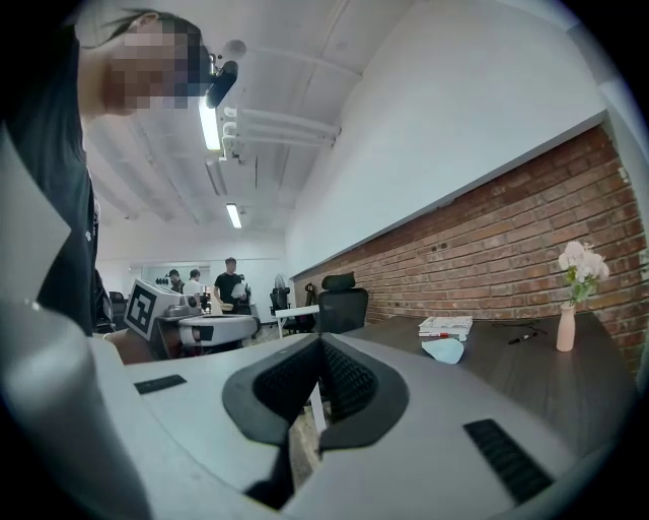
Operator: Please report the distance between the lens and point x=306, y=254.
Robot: 299.5 cm
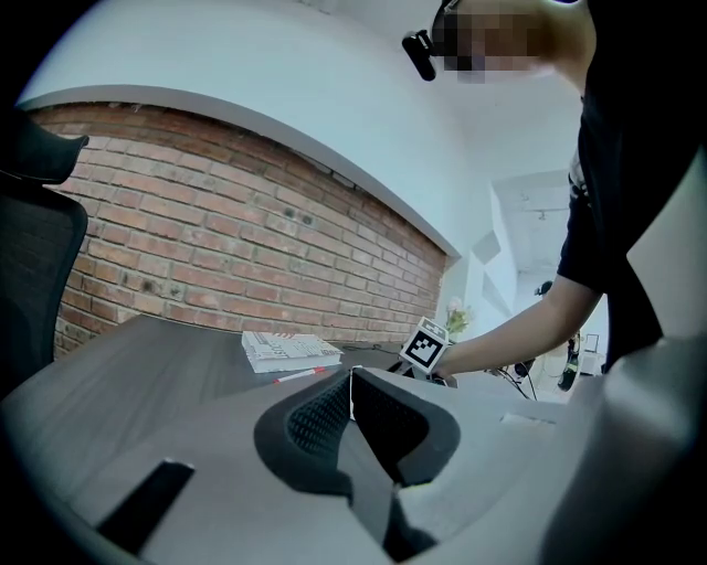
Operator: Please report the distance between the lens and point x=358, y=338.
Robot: 77.3 cm
